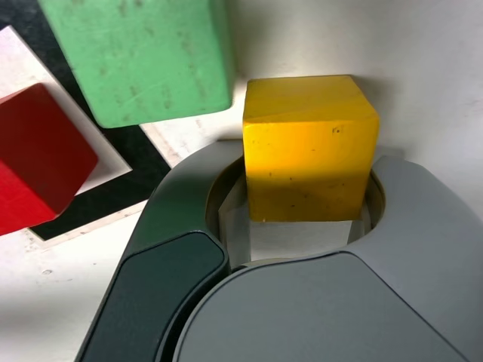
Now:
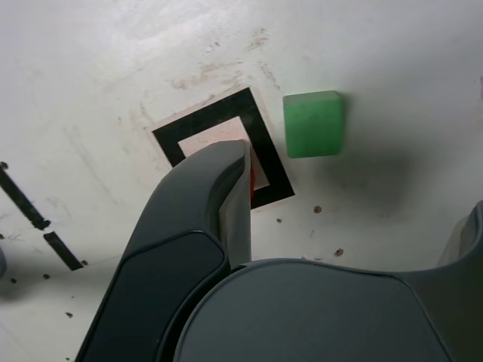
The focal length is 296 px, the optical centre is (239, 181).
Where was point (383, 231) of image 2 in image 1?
[326, 239]
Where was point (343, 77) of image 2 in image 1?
out of view
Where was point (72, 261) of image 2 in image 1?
out of view
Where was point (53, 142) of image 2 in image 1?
out of view
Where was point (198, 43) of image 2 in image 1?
out of view
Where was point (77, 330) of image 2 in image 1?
out of view
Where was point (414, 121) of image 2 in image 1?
[382, 34]
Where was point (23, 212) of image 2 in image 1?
out of view
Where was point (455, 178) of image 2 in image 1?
[451, 149]
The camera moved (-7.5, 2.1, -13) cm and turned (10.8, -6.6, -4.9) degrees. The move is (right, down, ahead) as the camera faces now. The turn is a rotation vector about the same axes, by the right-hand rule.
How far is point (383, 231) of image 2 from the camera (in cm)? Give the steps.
In image 1: (326, 239)
Lens distortion: small
Without the rotation = (326, 239) rotated by (-10.8, 6.6, 4.9) degrees = (363, 314)
Shift in y = 314 - 231 = 83 px
Pixels from centre = 314 - 181 = 133 px
Depth = (focal length × move down - pixels from centre × move ahead) / shift = (296 × 2.1 - 133 × (-13)) / 83 = (621.6 - (-1729)) / 83 = 2350.6 / 83 = 28.3 cm
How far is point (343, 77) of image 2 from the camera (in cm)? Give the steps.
In image 1: out of view, so can't triangulate
Estimated depth ≈ 22.8 cm
